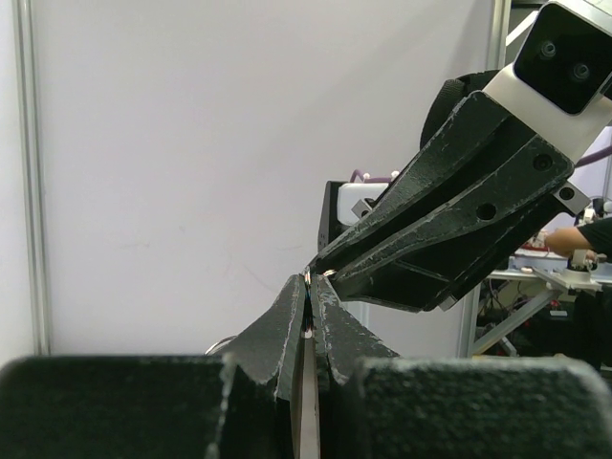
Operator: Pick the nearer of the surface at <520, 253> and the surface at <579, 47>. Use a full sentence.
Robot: Between the surface at <520, 253> and the surface at <579, 47>, the one more in the foreground is the surface at <579, 47>.
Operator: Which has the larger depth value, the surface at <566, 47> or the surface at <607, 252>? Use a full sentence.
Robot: Comparing the surface at <607, 252> and the surface at <566, 47>, the more distant object is the surface at <607, 252>.
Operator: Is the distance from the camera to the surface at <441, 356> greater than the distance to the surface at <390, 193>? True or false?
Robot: true
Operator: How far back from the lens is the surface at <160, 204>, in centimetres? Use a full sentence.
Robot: Relative to the camera, the surface at <160, 204> sits at a depth of 94.6 centimeters.
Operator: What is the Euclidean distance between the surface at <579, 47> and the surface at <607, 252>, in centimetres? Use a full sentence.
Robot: The actual distance between the surface at <579, 47> and the surface at <607, 252> is close to 171.6 centimeters.
